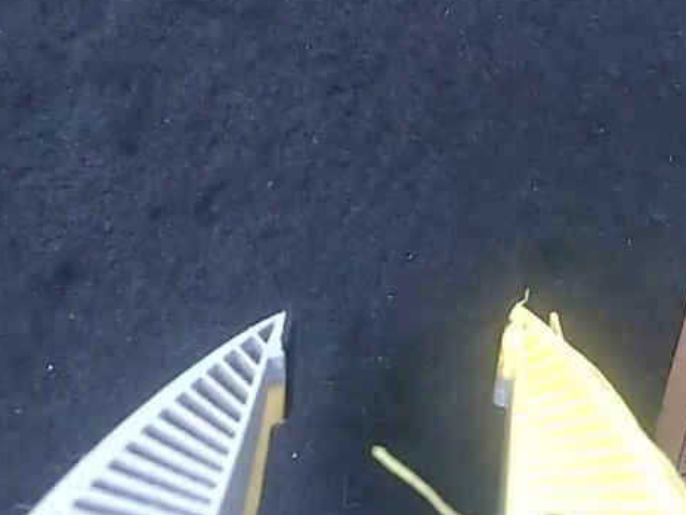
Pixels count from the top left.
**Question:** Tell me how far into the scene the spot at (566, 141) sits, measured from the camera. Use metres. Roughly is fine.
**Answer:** 0.20 m

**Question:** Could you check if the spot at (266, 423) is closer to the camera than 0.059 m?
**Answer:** No

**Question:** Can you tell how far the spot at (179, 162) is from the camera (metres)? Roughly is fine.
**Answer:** 0.18 m

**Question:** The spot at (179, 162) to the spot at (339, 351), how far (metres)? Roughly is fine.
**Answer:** 0.07 m

